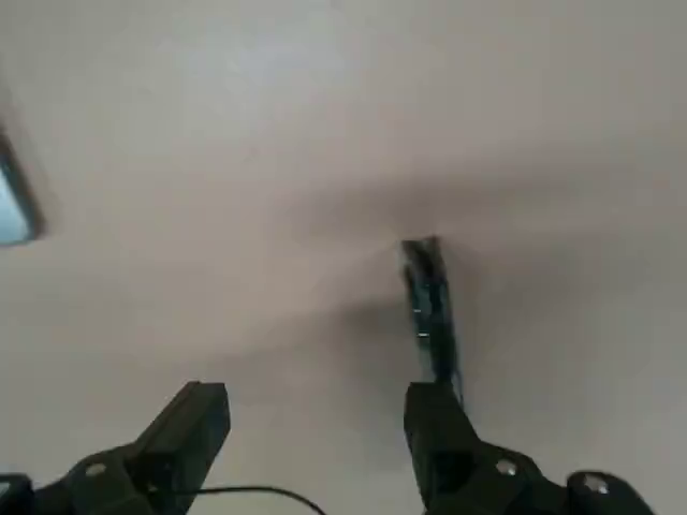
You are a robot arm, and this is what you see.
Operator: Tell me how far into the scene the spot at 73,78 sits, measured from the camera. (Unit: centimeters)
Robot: 23.4 centimetres
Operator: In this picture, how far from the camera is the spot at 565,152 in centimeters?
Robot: 22.9 centimetres
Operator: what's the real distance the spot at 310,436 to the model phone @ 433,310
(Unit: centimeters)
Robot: 16.9 centimetres
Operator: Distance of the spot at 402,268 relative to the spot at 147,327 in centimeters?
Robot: 17.9 centimetres
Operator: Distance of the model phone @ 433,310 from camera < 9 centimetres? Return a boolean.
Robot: false
